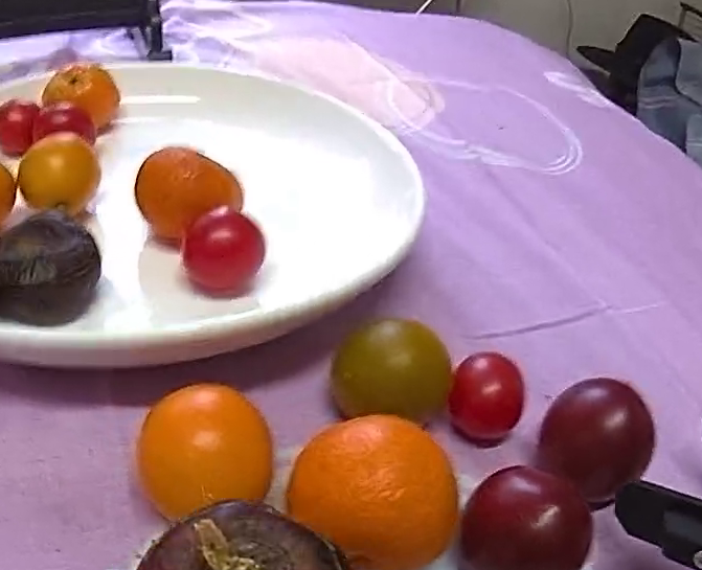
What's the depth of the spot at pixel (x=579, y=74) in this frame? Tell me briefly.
Roughly 637 mm.

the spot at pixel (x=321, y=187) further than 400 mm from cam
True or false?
false

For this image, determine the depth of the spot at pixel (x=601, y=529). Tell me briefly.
Depth: 195 mm.

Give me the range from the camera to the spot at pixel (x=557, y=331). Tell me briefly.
278 mm.

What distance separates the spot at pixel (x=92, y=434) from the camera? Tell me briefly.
Depth: 180 mm.

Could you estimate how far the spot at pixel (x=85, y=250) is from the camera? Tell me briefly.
Around 209 mm.

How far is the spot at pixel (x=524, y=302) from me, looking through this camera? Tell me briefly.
290 mm, roughly.

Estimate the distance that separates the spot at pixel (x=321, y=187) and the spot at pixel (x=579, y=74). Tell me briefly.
Around 453 mm.

